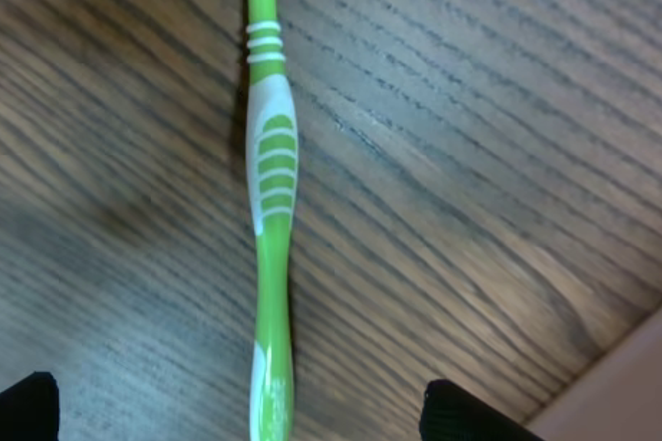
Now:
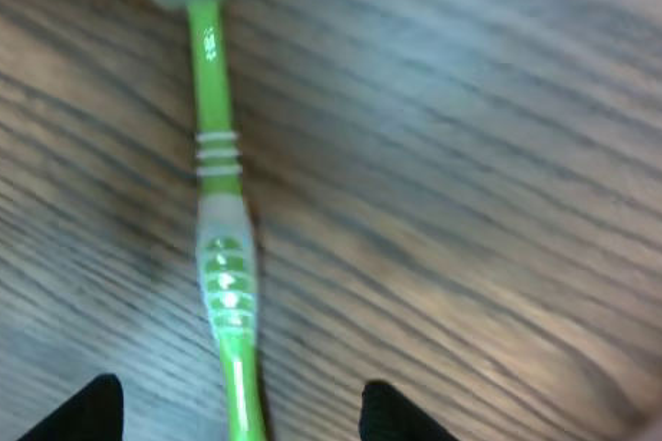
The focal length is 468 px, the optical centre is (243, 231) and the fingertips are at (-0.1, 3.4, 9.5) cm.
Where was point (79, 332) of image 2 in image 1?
[94, 223]
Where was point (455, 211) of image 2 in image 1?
[452, 135]
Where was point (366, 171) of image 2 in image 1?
[376, 86]
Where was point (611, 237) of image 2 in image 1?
[584, 174]
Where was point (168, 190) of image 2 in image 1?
[196, 84]
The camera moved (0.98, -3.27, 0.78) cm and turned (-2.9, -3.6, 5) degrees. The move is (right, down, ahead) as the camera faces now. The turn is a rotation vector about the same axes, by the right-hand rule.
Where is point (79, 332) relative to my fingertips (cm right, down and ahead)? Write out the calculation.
Match in image 1: (94, 223)
Lens distortion: small
Without the rotation = (94, 223) rotated by (2.9, 3.6, -5) degrees = (124, 211)
Disparity in y = 211 - 332 = -121 px
Pixels from centre = 211 - 231 = -20 px
Depth = (focal length * move down - pixels from centre * move ahead) / disparity = (468 * (-3.27) - (-20) * 0.78) / (-121) = (-1530.36 - (-15.6)) / (-121) = -1514.76 / (-121) = 12.5 cm
Right of the camera = (x - centre x) * depth / focal length = (79 - 243) * 12.5 / 468 = -4.4 cm
Down from the camera = (y - centre y) * depth / focal length = (332 - 231) * 12.5 / 468 = 2.7 cm
Offset = (right, down, depth) - fingertips = (-4.4, 2.7, 12.5) - (-0.1, 3.4, 9.5) = (-4.3, -0.7, 3.0) cm
Between the fingers? no
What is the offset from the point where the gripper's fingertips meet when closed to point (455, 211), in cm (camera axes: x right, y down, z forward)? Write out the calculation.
Match in image 1: (452, 135)
Lens distortion: small
Without the rotation = (452, 135) rotated by (2.9, 3.6, -5) degrees = (481, 87)
Disparity in y = 87 - 211 = -124 px
Pixels from centre = 87 - 231 = -144 px
Depth = (focal length * move down - pixels from centre * move ahead) / disparity = (468 * (-3.27) - (-144) * 0.78) / (-124) = (-1530.36 - (-112.32)) / (-124) = -1418.04 / (-124) = 11.4 cm
Right of the camera = (x - centre x) * depth / focal length = (455 - 243) * 11.4 / 468 = 5.2 cm
Down from the camera = (y - centre y) * depth / focal length = (211 - 231) * 11.4 / 468 = -0.5 cm
Offset = (right, down, depth) - fingertips = (5.2, -0.5, 11.4) - (-0.1, 3.4, 9.5) = (5.3, -3.9, 1.9) cm
Between the fingers? no
